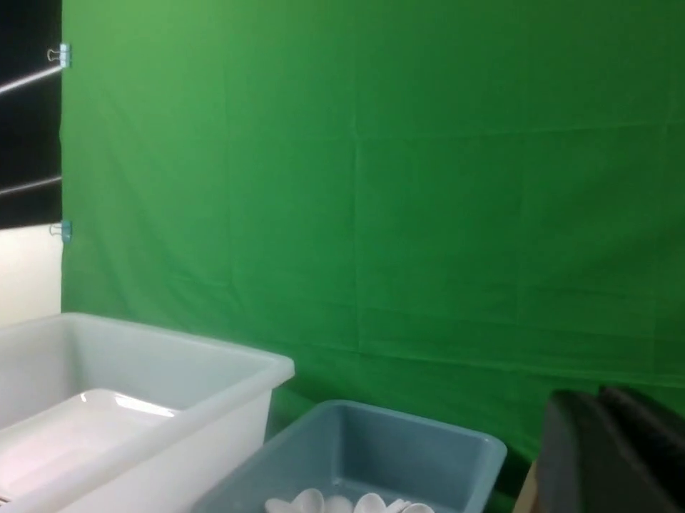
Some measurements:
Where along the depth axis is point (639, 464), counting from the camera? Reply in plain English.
The range from the camera to point (639, 464) is 87 millimeters.
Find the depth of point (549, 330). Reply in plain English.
In camera coordinates, point (549, 330) has a depth of 683 millimeters.
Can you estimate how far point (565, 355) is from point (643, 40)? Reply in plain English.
The vector from point (643, 40) to point (565, 355) has a length of 320 millimeters.
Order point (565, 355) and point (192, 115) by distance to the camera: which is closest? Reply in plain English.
Of point (565, 355) and point (192, 115), the shallower in depth is point (565, 355).
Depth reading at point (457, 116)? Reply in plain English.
The distance between the lens and point (457, 116) is 702 millimeters.
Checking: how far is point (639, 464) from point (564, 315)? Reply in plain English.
The segment joining point (639, 464) and point (564, 315) has a length of 619 millimeters.
